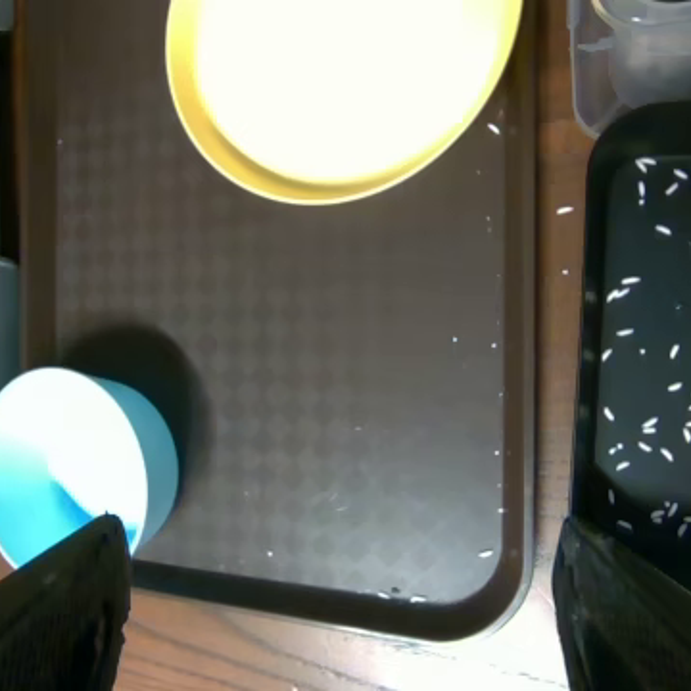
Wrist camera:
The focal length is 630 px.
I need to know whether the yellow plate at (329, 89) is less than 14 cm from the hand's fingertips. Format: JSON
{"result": false}

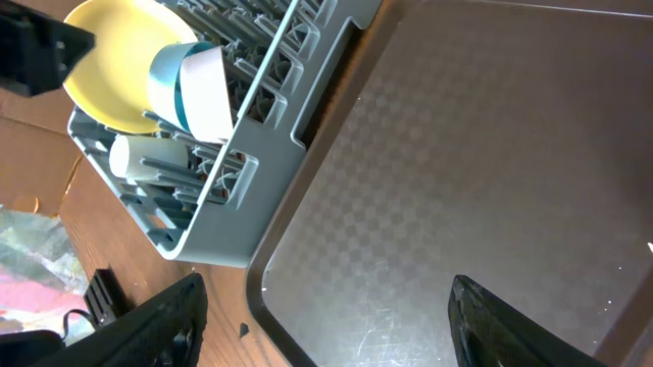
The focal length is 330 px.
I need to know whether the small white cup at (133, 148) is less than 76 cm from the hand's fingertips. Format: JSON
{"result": true}

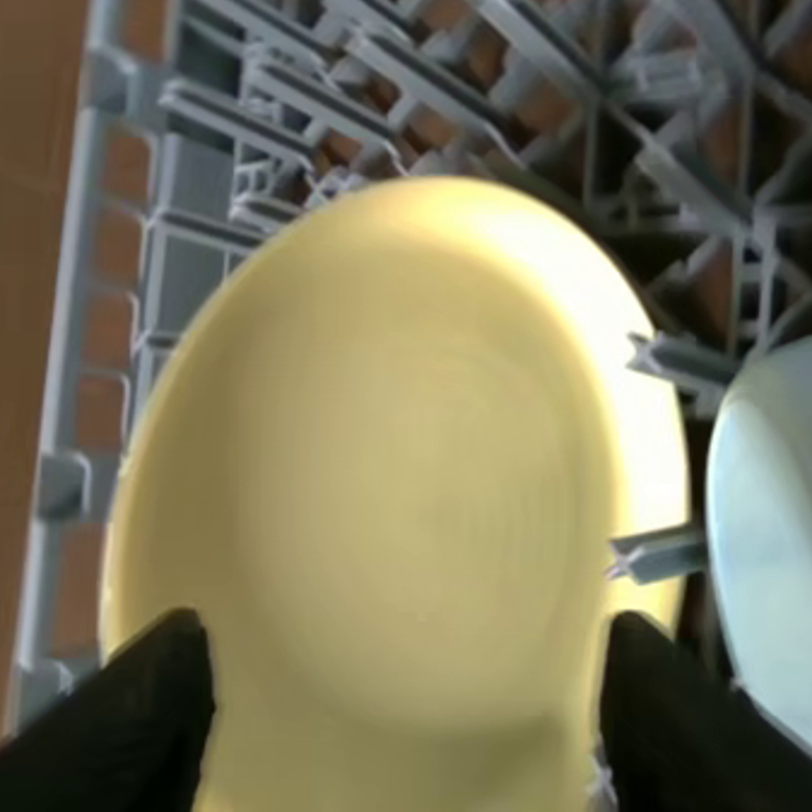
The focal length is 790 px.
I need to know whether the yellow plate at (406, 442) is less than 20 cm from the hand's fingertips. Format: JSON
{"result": true}

